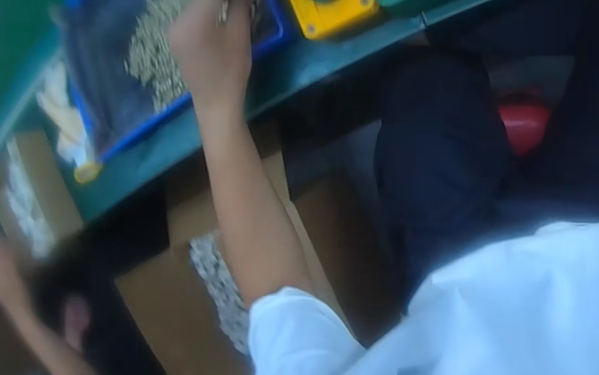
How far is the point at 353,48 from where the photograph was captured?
37.7 cm

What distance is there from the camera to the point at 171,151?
51.0 centimetres

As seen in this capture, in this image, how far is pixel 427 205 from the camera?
0.468 metres

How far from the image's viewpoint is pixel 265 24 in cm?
39.2

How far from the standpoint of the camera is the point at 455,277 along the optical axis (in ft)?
1.366

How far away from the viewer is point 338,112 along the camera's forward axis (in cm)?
114.0

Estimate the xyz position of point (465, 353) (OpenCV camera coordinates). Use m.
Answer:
(0.128, 0.138, 0.298)

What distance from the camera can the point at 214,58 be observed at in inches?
13.28

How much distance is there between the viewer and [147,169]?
535 mm

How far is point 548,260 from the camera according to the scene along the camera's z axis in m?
0.344

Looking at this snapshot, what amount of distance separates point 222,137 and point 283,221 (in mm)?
127

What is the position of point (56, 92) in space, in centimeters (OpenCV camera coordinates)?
(-39.2, -13.6, 55.1)

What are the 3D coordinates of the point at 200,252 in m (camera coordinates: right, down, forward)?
(-0.270, 0.166, 1.064)
